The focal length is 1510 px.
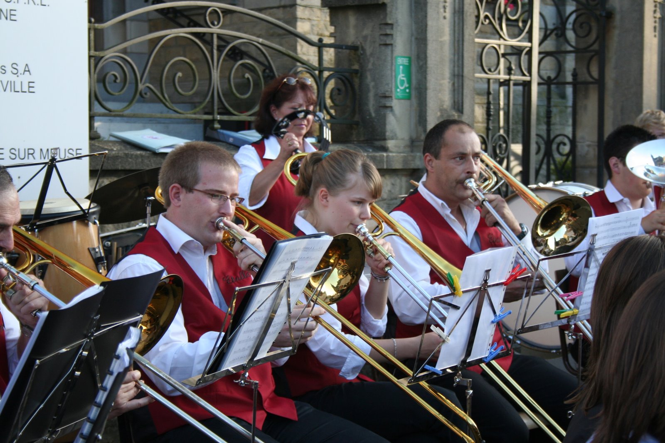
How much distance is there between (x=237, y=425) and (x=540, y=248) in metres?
3.16

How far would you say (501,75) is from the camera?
515 inches

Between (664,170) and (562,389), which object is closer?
(562,389)

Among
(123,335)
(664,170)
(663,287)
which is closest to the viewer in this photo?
(663,287)

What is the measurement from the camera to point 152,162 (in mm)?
9627

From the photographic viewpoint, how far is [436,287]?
21.9 ft

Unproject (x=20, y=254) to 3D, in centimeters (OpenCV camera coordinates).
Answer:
(-120, 13, 581)

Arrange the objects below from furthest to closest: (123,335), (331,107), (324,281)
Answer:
1. (331,107)
2. (324,281)
3. (123,335)

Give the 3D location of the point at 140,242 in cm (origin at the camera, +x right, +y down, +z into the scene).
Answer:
(-69, 7, 546)

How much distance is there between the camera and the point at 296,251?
437 cm

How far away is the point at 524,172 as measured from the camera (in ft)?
45.6

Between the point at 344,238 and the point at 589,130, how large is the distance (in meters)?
10.8

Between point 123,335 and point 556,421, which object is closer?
point 123,335

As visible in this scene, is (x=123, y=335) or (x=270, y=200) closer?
(x=123, y=335)

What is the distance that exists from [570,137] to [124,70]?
7.90 meters

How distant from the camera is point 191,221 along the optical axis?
5.53 meters

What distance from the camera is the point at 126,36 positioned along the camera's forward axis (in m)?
16.7

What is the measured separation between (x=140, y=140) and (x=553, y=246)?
3.46 meters

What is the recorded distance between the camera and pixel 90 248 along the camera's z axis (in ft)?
22.3

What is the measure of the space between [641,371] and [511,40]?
398 inches

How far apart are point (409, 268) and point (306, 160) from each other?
667 millimetres

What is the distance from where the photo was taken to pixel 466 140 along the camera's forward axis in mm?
7556

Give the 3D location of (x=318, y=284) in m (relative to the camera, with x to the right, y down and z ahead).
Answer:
(-0.05, 0.22, 5.22)
